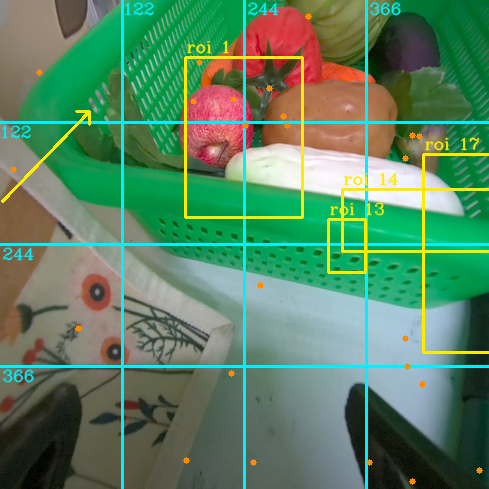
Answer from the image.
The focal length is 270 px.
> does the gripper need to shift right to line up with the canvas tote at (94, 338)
no
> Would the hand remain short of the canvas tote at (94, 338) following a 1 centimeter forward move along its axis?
yes
